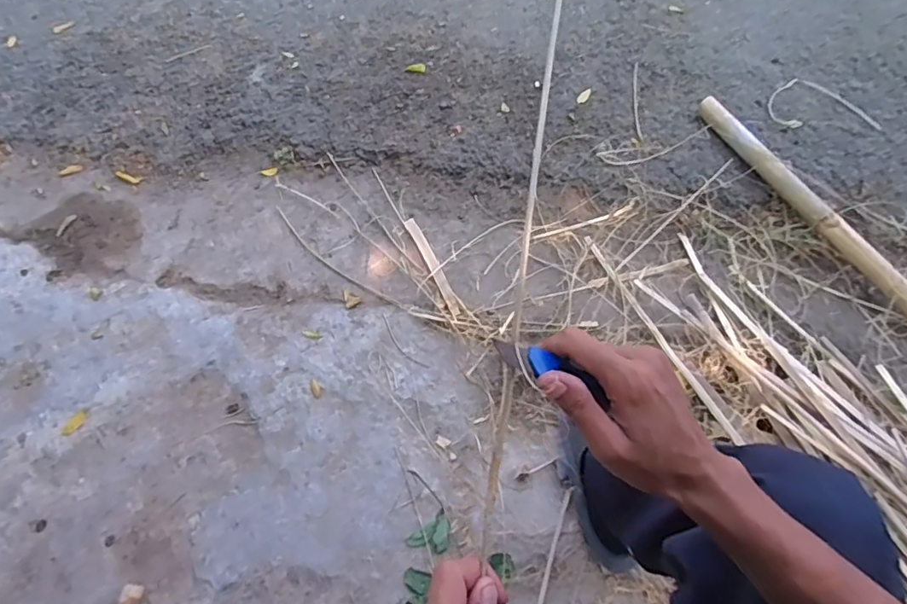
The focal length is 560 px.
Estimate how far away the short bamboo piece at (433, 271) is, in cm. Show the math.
Edges: (408, 218), (459, 315)
Actual size ≈ 23.5 cm
Apparent size = √((459 − 408)² + (315 − 218)²) = 110 px
Depth = focal length × actual size / apparent size = 560 × 23.5 / 110 = 119.6 cm
